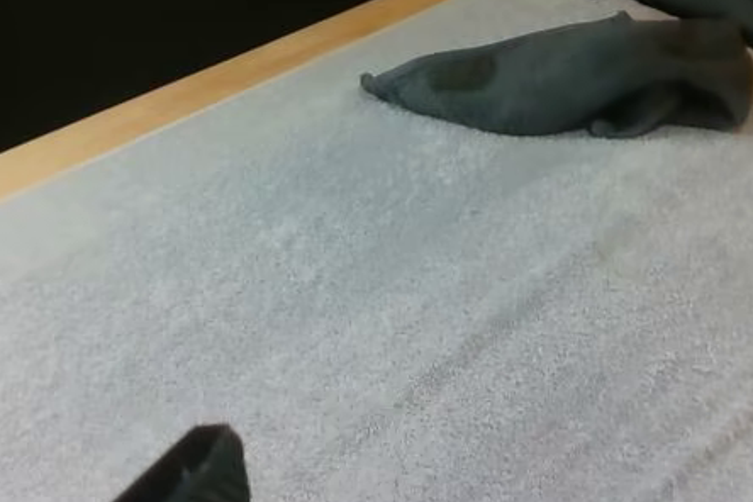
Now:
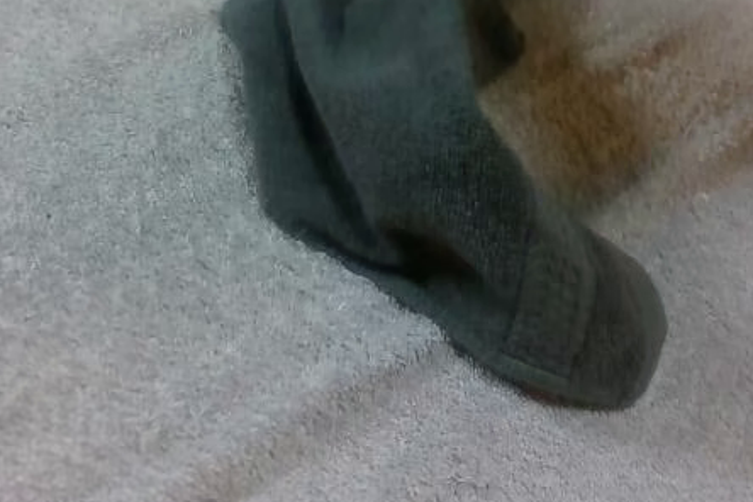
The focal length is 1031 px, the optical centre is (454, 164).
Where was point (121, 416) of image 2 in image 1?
out of view
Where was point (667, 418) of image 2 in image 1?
out of view
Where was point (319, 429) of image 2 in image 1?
out of view
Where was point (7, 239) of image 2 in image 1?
out of view
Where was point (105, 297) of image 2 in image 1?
out of view
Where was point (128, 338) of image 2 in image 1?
out of view
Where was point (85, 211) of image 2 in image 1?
out of view
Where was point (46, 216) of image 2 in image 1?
out of view
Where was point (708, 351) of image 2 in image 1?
out of view
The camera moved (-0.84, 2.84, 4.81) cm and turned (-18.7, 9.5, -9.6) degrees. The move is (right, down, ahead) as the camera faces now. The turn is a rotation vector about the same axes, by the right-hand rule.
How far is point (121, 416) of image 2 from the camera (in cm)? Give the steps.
In image 1: out of view, so can't triangulate
Depth ≈ 32.4 cm
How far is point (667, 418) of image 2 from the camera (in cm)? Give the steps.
In image 1: out of view, so can't triangulate
Depth ≈ 36.2 cm
